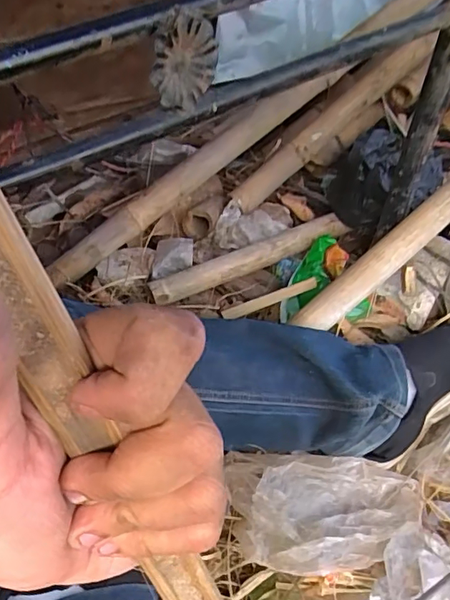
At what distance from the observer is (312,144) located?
911 millimetres

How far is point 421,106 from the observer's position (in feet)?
2.167

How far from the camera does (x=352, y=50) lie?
19.74 inches

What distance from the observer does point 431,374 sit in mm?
626

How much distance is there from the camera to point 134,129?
40.7 centimetres

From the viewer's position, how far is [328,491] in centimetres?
55.3

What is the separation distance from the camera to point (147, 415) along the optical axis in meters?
0.123

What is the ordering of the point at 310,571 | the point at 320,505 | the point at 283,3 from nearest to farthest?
the point at 310,571 → the point at 320,505 → the point at 283,3

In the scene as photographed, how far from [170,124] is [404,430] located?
418 millimetres

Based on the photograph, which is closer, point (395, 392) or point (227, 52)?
point (395, 392)

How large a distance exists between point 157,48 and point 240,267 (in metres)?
0.419

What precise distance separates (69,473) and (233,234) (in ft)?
2.283

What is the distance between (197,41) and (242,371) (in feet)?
1.025

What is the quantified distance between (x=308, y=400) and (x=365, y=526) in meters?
0.147

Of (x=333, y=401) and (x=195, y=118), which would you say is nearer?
(x=195, y=118)

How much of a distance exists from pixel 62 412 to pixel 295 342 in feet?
1.583

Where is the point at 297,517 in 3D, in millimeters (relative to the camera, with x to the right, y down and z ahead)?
(80, 240, 531)

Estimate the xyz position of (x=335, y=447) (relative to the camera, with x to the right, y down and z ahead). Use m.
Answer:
(0.131, 0.176, 0.584)

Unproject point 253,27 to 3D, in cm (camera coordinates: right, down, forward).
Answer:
(5.6, -54.6, 113.0)

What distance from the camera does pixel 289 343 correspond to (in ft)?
1.957

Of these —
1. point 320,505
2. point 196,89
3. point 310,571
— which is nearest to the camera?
point 196,89

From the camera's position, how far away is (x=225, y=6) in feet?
1.339

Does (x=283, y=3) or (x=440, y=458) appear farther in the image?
(x=283, y=3)
